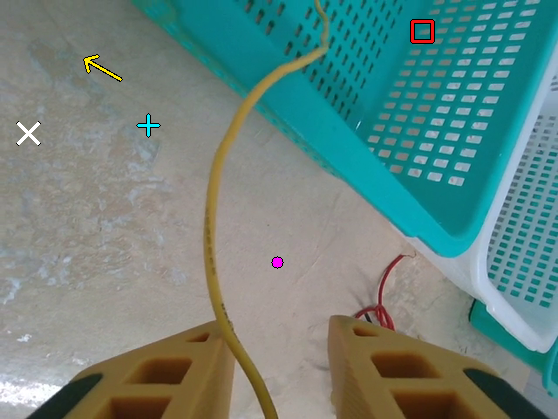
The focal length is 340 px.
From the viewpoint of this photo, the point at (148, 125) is 19 cm away.
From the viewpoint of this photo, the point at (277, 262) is 26 cm away.
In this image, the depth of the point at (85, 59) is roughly 16 cm.
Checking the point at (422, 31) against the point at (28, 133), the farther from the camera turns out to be the point at (422, 31).
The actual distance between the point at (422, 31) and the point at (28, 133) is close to 29 cm.
